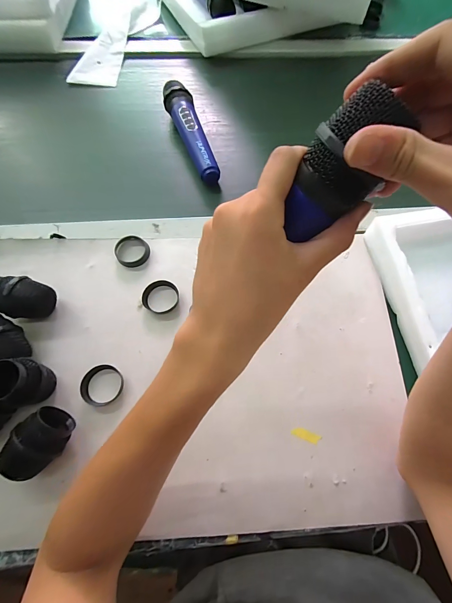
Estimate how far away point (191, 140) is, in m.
0.45
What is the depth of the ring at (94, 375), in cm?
33.0
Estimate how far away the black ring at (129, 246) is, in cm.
38.9
